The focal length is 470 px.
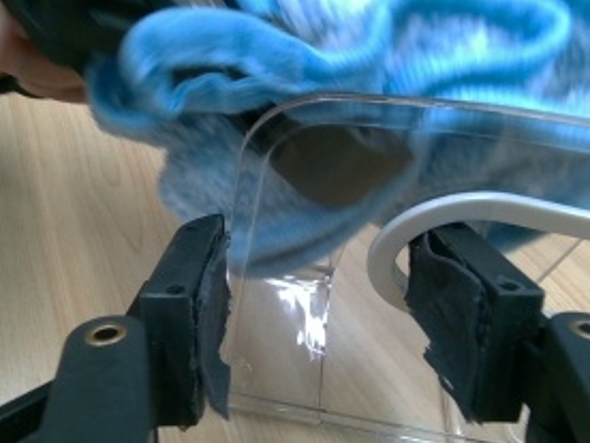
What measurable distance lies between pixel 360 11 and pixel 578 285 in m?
0.243

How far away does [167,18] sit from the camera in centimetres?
8.3

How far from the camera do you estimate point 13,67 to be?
9.7 cm

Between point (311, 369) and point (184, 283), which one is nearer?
point (184, 283)

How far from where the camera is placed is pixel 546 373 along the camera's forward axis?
69mm

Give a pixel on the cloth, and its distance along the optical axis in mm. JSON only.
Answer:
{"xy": [426, 33], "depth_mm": 94}

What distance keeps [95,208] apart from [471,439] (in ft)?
0.674

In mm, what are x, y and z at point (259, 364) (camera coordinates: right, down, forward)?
(-15, 61, 198)

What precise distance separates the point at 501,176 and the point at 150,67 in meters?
0.069

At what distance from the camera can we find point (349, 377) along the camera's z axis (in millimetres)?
202

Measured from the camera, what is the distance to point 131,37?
3.33 inches

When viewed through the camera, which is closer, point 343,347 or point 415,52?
point 415,52

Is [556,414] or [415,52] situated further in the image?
[415,52]

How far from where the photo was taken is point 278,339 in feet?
0.682

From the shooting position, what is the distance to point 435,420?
0.197 metres

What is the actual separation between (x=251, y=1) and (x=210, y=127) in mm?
30

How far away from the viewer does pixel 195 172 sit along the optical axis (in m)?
0.116

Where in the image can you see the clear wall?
[340,225]

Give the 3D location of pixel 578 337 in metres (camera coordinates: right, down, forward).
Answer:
(0.039, 0.016, 0.065)
